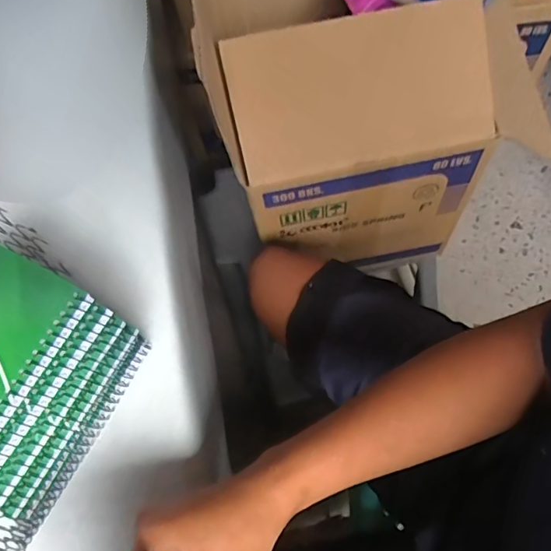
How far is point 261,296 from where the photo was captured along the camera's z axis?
0.546m

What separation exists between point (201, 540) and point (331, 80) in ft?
1.537

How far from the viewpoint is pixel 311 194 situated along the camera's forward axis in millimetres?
576

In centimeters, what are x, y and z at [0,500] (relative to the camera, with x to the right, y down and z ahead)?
(-15.4, 12.8, 27.6)

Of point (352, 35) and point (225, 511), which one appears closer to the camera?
point (225, 511)

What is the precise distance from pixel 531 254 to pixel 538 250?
1.6cm

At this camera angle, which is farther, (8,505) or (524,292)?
(524,292)

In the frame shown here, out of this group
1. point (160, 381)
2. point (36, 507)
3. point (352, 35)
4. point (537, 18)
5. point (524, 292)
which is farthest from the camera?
point (524, 292)

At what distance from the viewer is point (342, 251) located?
0.716 metres

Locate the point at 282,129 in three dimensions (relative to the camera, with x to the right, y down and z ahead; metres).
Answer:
(0.011, -0.147, 0.556)

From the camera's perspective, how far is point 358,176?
22.17 inches

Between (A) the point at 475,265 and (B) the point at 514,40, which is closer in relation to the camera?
(B) the point at 514,40

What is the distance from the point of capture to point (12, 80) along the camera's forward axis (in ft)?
3.217

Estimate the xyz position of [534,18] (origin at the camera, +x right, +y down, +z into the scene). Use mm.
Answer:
(465, -445, 918)

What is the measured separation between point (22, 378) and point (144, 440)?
9.0 cm

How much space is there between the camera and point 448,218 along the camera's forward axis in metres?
0.697

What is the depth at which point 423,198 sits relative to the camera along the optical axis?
0.627m

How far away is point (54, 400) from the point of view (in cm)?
29.0

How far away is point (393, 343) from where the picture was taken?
0.472 metres

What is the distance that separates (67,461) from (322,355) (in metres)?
0.258

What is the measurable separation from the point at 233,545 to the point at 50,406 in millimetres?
132

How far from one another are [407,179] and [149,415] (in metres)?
0.404

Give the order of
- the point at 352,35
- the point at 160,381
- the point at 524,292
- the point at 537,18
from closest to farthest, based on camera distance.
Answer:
the point at 160,381, the point at 352,35, the point at 537,18, the point at 524,292
